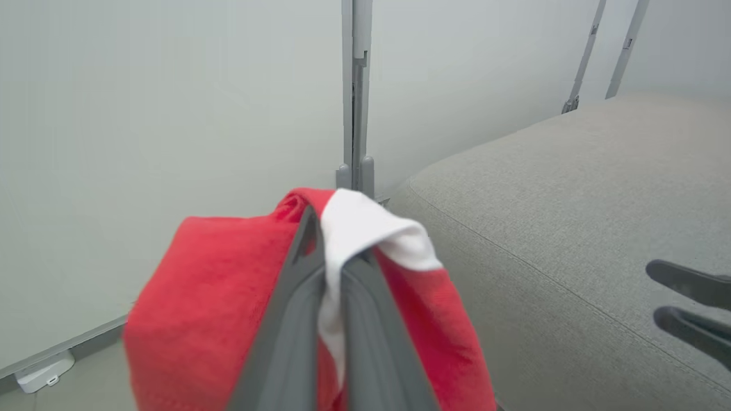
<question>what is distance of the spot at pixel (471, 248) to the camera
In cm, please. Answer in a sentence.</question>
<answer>The distance from the camera to the spot at pixel (471, 248) is 47.6 centimeters.</answer>
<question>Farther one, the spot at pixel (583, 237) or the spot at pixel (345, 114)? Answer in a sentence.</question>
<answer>Looking at the spot at pixel (583, 237) and the spot at pixel (345, 114), the one further back is the spot at pixel (345, 114).</answer>
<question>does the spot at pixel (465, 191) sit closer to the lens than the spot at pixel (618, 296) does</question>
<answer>no</answer>
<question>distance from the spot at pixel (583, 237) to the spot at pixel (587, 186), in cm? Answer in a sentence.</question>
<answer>Measured in 3D, the distance from the spot at pixel (583, 237) to the spot at pixel (587, 186) is 11.8 centimeters.</answer>
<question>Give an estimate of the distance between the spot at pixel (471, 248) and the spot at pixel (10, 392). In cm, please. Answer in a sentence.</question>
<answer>The real-world distance between the spot at pixel (471, 248) and the spot at pixel (10, 392) is approximately 88.8 centimeters.</answer>
